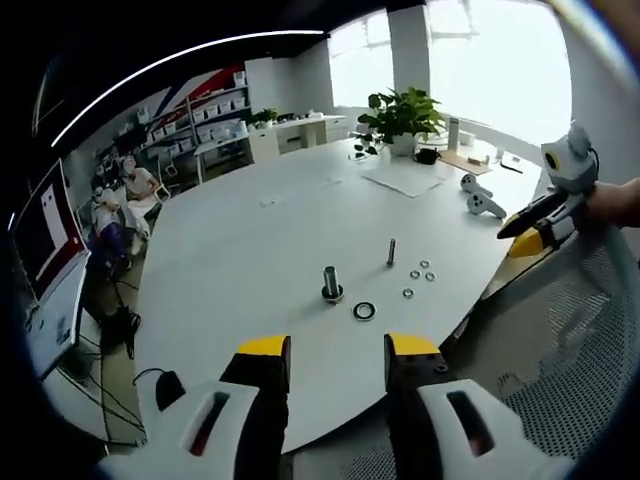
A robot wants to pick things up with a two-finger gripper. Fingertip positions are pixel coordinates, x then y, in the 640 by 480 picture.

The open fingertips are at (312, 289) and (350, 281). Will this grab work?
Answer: Yes

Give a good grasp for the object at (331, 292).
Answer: [[316, 286], [346, 283]]

